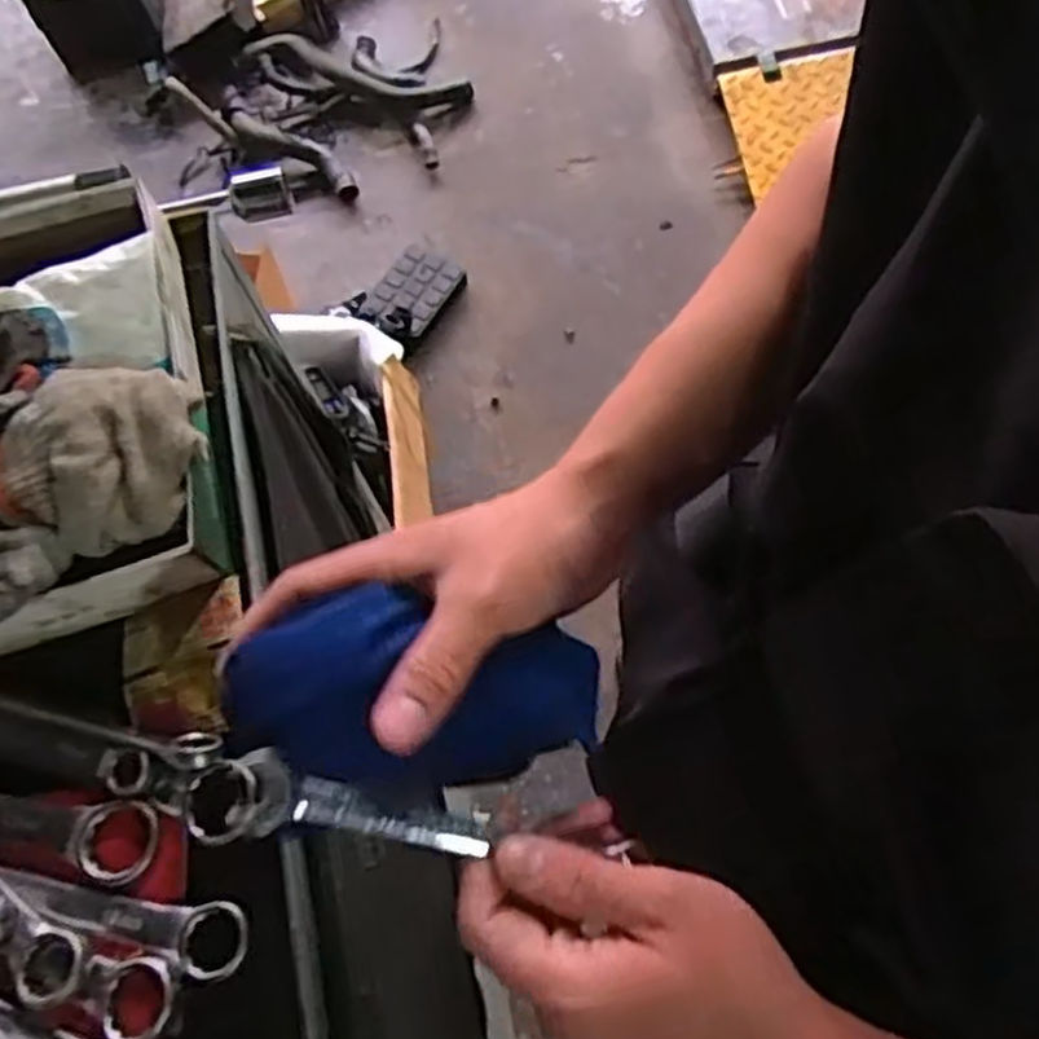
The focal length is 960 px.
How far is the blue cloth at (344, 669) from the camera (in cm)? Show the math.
Edge pixels: (234, 650), (597, 742)
True span ≈ 14.2 cm
Span in pixels = √((597 − 234)² + (742 − 650)²) = 374 px
Depth = focal length × true span ÷ span in pixels = 960 × 14.2 ÷ 374 = 36.4 cm
